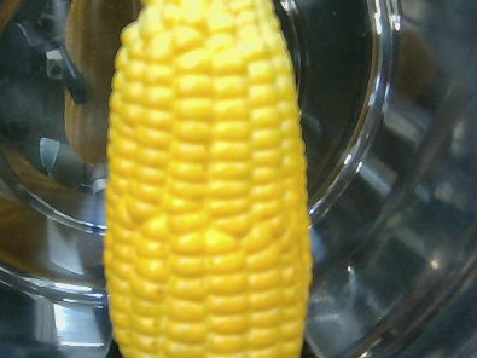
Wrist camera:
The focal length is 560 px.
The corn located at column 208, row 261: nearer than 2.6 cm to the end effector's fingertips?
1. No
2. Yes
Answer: 1.
